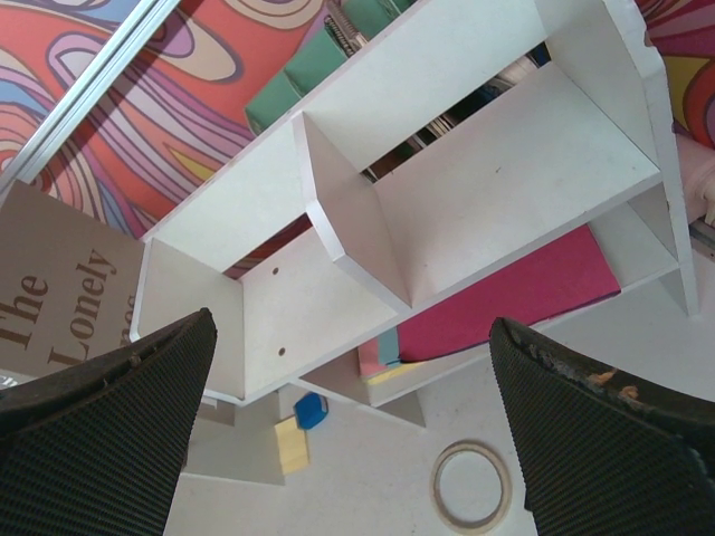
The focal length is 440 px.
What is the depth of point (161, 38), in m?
0.56
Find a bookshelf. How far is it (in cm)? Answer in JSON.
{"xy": [572, 150], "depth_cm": 30.9}
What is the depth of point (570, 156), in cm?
30.8
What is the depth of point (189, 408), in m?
0.13
